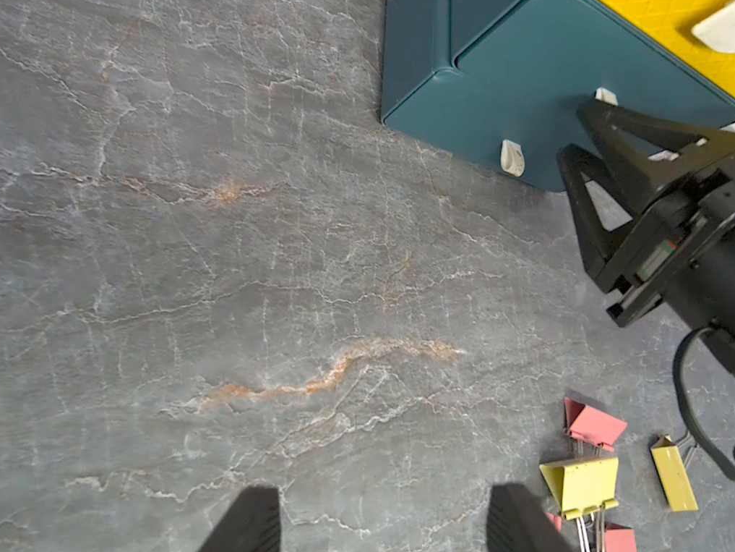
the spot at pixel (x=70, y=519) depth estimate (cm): 21.4
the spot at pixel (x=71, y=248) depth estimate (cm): 22.8
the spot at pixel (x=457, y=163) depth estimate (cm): 37.0
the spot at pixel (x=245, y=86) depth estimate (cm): 28.8
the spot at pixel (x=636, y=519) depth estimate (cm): 40.2
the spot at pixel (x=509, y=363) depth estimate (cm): 36.0
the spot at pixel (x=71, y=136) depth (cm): 23.5
